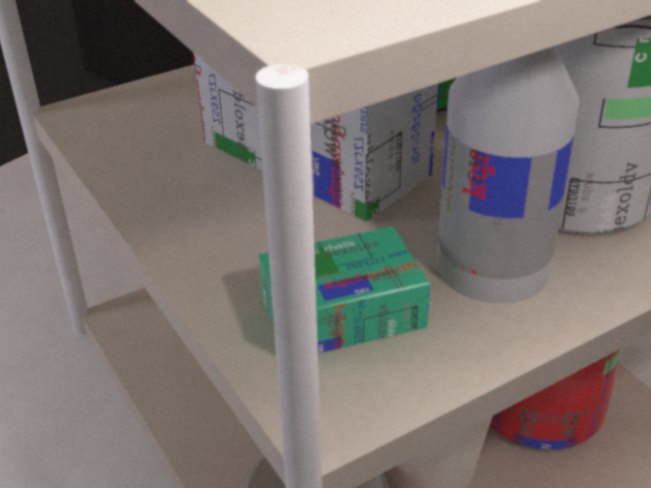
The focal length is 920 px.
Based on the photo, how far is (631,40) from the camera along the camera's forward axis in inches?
15.81

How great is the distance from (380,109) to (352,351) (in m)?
0.124

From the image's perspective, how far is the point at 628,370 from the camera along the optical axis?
2.088 feet

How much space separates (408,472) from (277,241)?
1.004 ft

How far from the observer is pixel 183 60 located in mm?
2583

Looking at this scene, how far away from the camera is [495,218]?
404 millimetres

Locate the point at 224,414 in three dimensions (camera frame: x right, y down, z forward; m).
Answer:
(-0.068, 0.114, 0.611)

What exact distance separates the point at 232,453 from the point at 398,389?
8.92 inches

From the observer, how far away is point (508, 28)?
0.924ft

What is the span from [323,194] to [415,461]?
16.4cm

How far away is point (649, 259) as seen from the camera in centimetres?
45.7

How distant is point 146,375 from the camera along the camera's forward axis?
2.106ft

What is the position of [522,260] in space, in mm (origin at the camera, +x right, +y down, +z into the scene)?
(90, 8, 418)

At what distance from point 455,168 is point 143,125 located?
0.243 meters

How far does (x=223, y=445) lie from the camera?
590 millimetres

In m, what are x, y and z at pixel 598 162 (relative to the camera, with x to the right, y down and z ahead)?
(0.132, -0.040, 0.441)

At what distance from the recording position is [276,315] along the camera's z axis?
29.3 centimetres

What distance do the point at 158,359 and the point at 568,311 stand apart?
0.329 meters
